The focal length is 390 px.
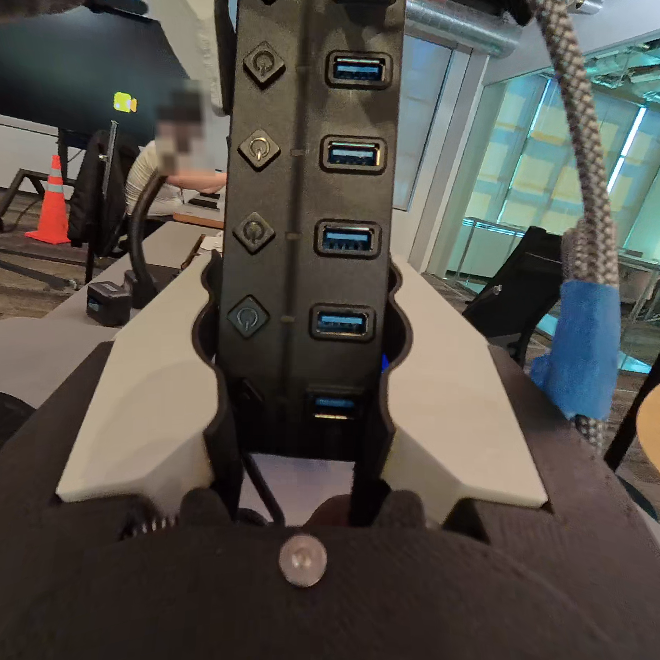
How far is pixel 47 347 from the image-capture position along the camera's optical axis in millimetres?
458

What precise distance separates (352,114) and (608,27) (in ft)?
14.44

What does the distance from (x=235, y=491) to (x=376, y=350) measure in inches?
2.18

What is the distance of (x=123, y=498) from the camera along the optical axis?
2.40 inches

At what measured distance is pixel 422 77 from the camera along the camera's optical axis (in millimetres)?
4661

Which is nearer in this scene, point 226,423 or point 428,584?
point 428,584

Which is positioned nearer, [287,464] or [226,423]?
[226,423]

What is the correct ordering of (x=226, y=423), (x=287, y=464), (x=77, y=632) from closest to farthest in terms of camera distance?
(x=77, y=632), (x=226, y=423), (x=287, y=464)

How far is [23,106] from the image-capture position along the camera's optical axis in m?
2.80

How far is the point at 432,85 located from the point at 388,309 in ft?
18.71

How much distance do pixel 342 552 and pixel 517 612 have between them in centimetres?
2.1

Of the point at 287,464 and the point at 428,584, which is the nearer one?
the point at 428,584

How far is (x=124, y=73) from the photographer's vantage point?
2.83 meters

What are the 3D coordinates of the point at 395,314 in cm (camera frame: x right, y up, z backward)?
(1.7, 0.5, -10.4)

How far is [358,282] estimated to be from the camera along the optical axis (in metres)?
0.10

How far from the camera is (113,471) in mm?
64

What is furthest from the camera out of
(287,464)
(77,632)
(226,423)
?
(287,464)

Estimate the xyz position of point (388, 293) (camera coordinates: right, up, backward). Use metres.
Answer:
(0.015, 0.010, -0.104)

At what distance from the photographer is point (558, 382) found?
0.09 metres

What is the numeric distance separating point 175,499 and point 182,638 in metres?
0.03

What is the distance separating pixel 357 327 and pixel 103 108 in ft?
12.60

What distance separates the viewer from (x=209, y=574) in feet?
0.17

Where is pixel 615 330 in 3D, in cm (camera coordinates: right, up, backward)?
(5.8, 0.1, -8.4)
